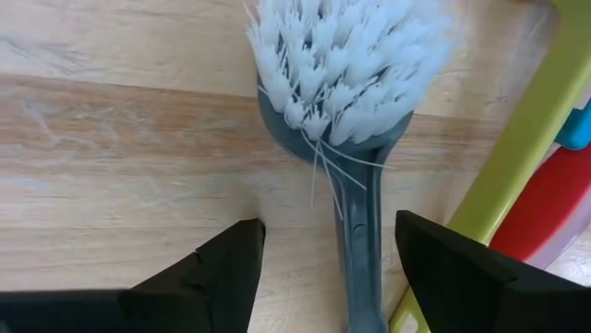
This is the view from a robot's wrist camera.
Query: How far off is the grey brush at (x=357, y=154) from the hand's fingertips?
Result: Around 31 mm to the grey brush at (x=357, y=154).
